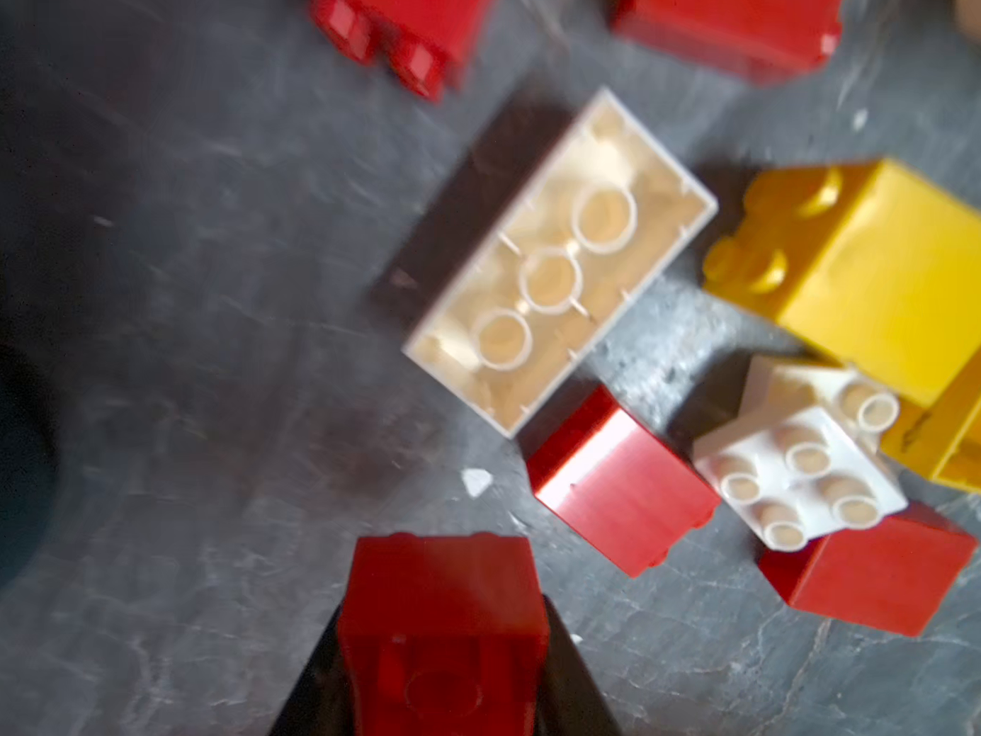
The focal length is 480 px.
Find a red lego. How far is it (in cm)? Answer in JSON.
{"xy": [627, 493], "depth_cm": 12.5}
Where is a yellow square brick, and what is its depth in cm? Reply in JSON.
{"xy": [858, 257], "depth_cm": 9.0}
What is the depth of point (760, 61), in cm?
9.8
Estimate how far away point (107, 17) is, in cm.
11.1
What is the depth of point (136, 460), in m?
0.145
